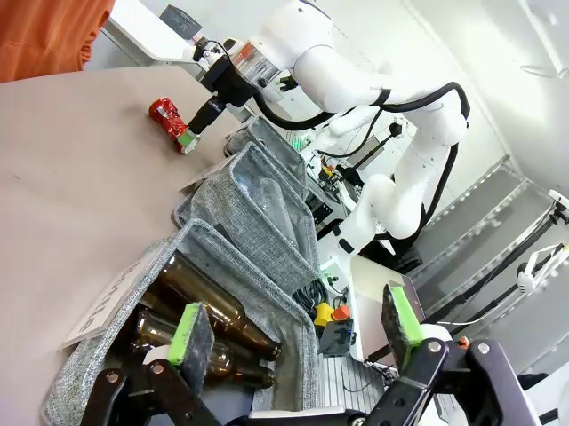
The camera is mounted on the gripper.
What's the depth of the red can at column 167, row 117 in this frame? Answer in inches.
23.5 inches.
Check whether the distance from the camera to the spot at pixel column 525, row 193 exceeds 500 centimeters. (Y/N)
N.
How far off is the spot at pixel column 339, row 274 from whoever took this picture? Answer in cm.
104.3 centimeters.
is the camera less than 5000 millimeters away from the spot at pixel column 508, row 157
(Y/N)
Y.
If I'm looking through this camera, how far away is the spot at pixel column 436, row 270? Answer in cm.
339.1 centimeters.
